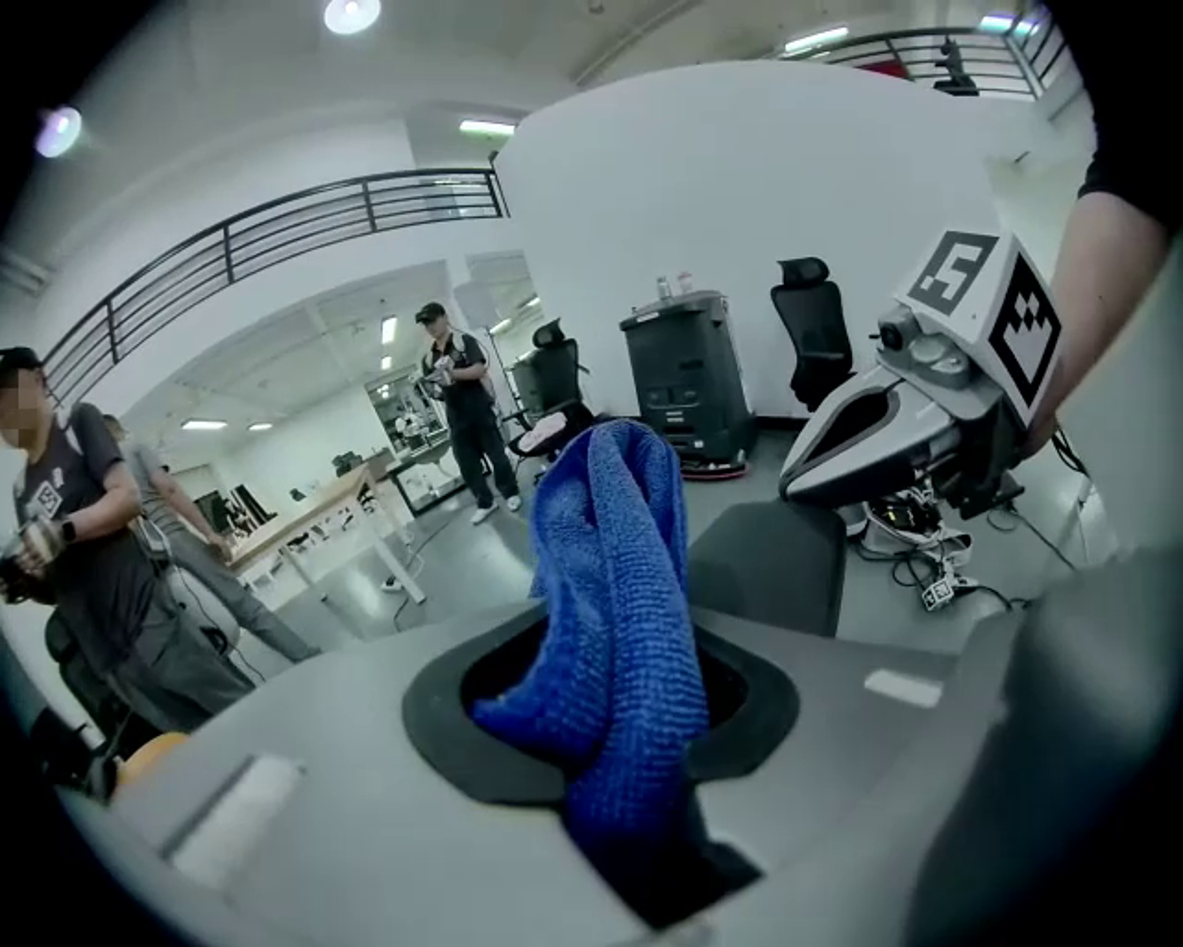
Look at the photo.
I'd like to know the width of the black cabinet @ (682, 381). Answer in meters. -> 0.62
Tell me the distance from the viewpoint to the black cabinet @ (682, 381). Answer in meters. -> 1.46
